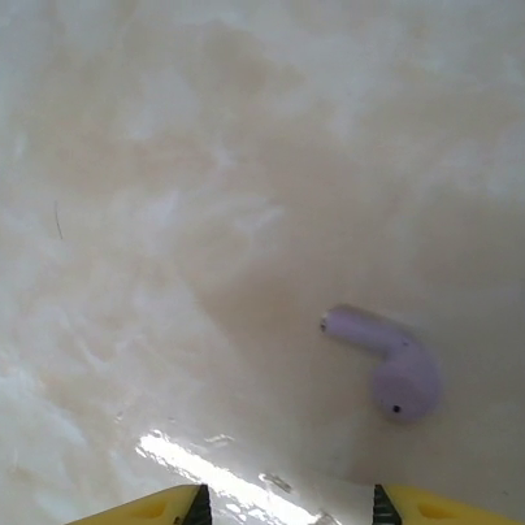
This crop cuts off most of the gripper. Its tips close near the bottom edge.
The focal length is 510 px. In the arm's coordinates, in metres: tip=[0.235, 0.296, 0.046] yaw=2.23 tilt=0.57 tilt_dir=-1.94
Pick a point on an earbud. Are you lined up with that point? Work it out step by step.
Earbud: pixel (407, 384)
Spot straight below the gripper: (337, 463)
Offset right in the image ≈ 0.017 m
Offset up in the image ≈ 0.021 m
Image right, in the arm's axes = (cos(yaw), sin(yaw)) = (cos(2.23), sin(2.23)) = (-0.612, 0.790)
Image up, in the arm's axes = (-sin(yaw), cos(yaw)) = (-0.790, -0.612)
Move = offset right · image right + offset up · image up = 0.017 · (-0.612, 0.790) + 0.021 · (-0.790, -0.612) = (-0.027, 0.001) m
Target = tip + move = (0.235, 0.296) + (-0.027, 0.001) = (0.208, 0.297) m
Distance to move = √((-0.027)² + 0.001²) = 0.027 m
Lined up (within 0.02 m)? 0.027 ≥ 0.02, so no
